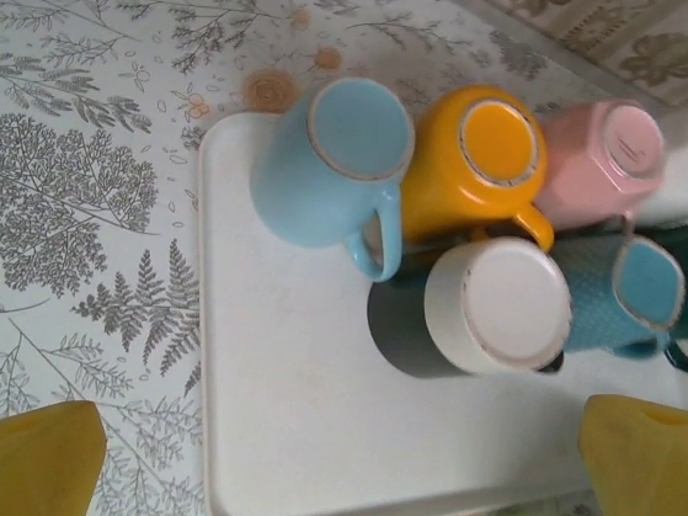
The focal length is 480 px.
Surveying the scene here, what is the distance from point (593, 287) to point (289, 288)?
18.2 centimetres

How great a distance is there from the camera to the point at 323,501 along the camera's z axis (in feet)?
0.981

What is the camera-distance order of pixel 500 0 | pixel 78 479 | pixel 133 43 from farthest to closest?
pixel 500 0
pixel 133 43
pixel 78 479

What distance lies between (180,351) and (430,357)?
0.150m

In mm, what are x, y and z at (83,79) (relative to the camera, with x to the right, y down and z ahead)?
(-168, -115, 299)

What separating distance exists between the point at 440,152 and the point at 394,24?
179mm

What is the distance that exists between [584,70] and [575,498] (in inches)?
14.65

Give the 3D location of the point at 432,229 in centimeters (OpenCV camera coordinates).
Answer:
(5.6, -1.8, 30.5)

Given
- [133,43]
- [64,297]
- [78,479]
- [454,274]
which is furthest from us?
[133,43]

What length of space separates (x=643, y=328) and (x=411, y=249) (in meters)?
0.148

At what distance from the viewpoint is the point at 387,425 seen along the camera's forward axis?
0.320 meters

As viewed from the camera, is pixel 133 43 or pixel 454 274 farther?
pixel 133 43

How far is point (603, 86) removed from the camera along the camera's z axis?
454mm

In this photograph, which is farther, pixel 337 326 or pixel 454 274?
pixel 337 326

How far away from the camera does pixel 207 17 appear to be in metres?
0.332

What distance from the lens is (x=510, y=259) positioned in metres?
0.250

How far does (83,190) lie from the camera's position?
0.947 feet

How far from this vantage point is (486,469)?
1.103 ft

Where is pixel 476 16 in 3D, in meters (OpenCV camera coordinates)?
(0.115, -0.209, 0.411)

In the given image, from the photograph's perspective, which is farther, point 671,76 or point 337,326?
point 671,76

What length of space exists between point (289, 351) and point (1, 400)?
16.2cm

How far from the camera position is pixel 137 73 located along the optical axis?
1.020 ft

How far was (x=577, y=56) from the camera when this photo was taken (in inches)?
18.16
